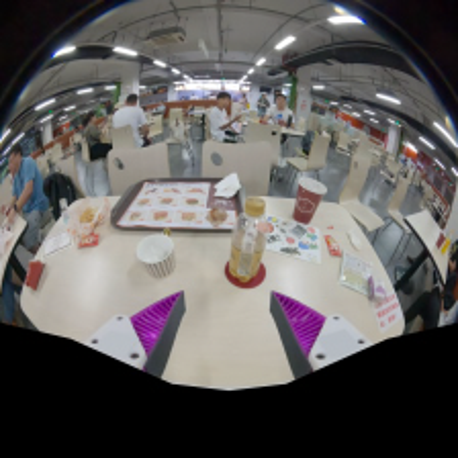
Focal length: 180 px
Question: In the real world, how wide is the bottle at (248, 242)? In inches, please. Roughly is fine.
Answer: 2 inches wide.

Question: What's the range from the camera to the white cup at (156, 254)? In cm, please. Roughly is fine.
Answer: 38 centimetres from the camera.

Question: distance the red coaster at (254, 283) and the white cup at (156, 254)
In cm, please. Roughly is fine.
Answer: It's about 23 centimetres.

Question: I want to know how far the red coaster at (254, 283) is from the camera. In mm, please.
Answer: The camera is 360 millimetres from the red coaster at (254, 283).

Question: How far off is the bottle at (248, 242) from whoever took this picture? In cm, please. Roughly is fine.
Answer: Estimated at 27 centimetres.

